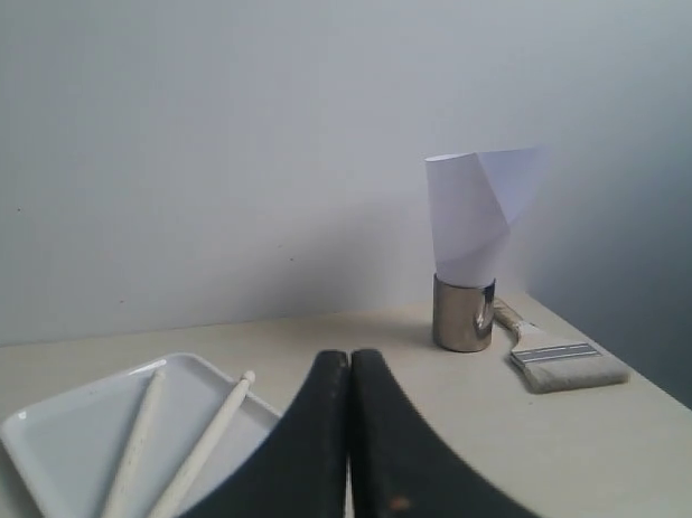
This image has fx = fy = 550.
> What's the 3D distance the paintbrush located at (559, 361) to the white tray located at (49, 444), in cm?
49.1 centimeters
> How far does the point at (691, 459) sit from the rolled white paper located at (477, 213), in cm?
27.2 centimeters
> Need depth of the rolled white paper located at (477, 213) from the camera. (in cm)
54.3 centimeters
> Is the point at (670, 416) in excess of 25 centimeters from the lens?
yep
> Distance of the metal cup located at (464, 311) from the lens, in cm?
61.2 centimeters
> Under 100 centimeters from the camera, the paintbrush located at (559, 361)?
yep
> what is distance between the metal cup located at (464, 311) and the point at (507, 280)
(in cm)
18.1 centimeters
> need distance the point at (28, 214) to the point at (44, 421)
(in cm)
23.1 centimeters
